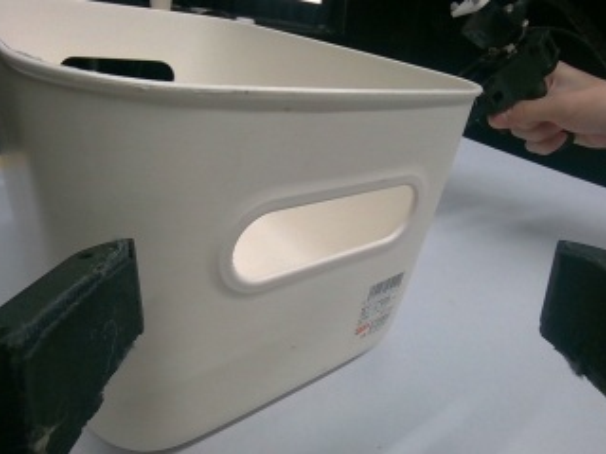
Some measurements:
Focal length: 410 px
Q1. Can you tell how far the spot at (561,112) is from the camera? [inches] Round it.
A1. About 14 inches from the camera.

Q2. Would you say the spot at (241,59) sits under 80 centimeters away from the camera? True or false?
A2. true

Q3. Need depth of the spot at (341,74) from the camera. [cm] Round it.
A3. The depth is 25 centimeters.

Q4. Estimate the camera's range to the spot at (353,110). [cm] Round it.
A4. Somewhere near 13 centimeters.

